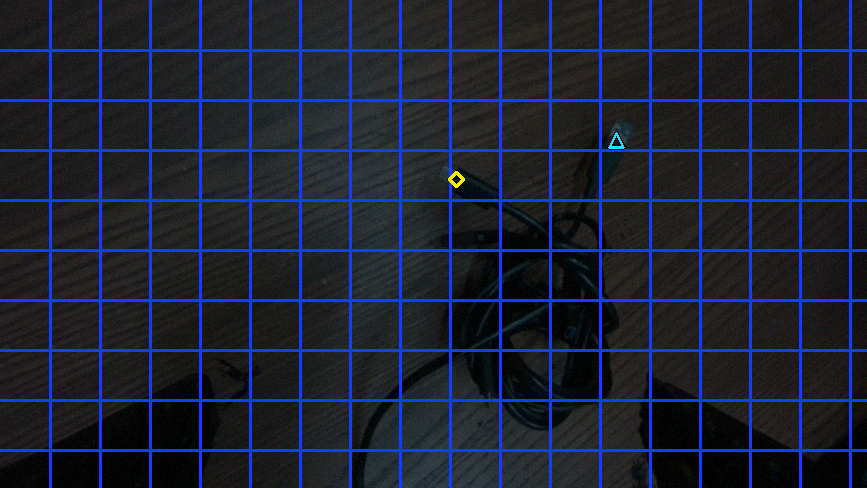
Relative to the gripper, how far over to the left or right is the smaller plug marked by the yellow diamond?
0.010 metres to the right.
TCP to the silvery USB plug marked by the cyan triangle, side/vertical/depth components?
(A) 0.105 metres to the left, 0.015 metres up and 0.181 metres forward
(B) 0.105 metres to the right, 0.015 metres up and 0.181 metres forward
B
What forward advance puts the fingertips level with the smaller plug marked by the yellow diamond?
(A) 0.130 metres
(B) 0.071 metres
A
